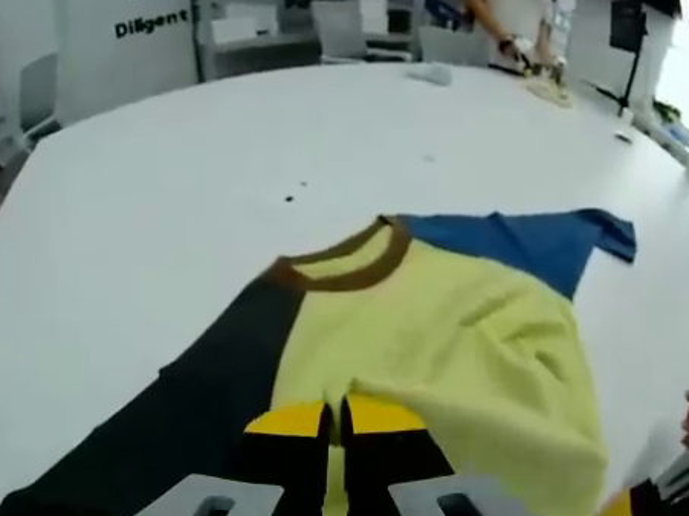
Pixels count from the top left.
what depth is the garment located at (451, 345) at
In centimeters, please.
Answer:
23.6 centimeters
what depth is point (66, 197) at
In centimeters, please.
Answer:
34.2 centimeters
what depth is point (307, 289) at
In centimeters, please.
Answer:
26.3 centimeters
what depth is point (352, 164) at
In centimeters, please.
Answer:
42.2 centimeters
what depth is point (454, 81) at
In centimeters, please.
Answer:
85.0 centimeters
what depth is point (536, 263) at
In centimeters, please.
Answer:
30.9 centimeters
